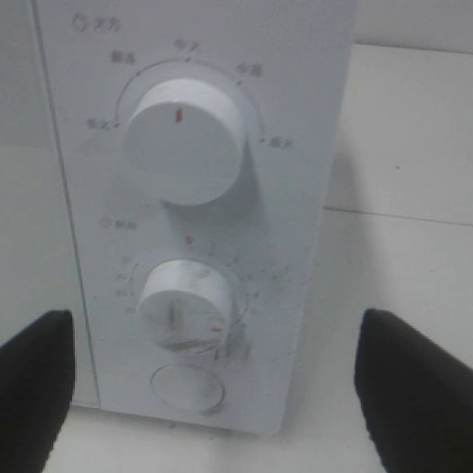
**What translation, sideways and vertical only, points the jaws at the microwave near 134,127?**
0.023 metres to the left, then 0.045 metres up

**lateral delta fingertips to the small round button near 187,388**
0.012 metres to the left

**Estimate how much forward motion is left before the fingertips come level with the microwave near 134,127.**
Around 0.044 metres

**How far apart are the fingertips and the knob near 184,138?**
Around 0.060 metres

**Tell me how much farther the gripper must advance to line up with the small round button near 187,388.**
Around 0.091 metres

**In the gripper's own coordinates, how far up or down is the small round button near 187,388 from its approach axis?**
0.089 metres down

